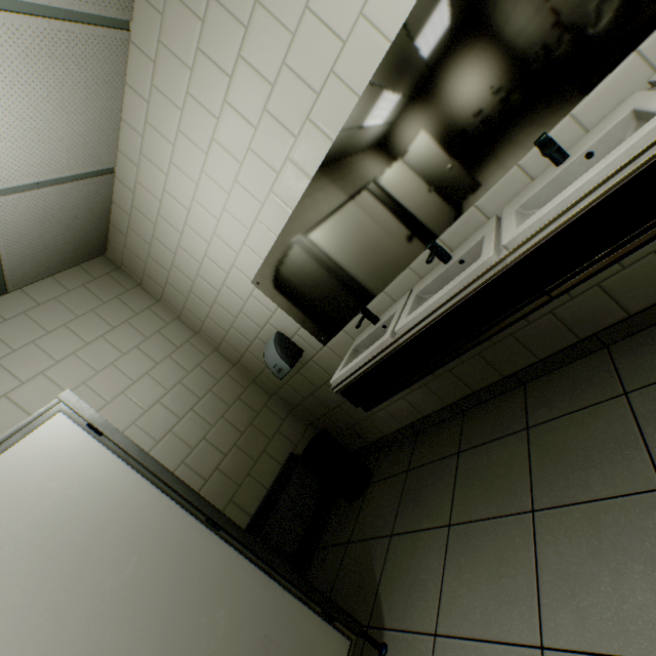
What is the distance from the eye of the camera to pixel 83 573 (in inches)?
48.0

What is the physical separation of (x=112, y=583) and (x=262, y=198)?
2.13 meters

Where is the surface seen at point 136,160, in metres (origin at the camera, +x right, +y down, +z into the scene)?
(-1.45, -1.27, 2.49)

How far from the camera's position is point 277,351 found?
274 centimetres

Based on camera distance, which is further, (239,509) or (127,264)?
(127,264)

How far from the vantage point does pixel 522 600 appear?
50.9 inches

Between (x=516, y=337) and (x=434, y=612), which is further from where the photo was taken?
(x=516, y=337)

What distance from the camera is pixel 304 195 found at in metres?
2.09

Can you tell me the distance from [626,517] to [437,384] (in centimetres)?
133

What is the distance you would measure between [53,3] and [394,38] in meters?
1.65

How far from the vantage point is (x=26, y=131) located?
1893 millimetres

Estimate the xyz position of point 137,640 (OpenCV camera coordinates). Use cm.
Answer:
(-70, 114, 120)

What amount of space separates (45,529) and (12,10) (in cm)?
226

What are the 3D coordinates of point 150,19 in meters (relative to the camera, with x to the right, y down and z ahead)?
(-1.03, -1.78, 1.89)

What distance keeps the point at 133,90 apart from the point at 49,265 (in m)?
1.61

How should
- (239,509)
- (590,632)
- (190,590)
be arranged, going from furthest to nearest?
(239,509)
(190,590)
(590,632)

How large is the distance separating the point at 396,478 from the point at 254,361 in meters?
1.66

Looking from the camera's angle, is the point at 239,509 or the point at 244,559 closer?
the point at 244,559

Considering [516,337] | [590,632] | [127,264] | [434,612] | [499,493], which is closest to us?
[590,632]

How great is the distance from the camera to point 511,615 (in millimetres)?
1285

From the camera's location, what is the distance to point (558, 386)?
1.92 metres

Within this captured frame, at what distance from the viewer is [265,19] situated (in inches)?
65.6

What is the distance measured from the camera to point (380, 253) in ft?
6.89
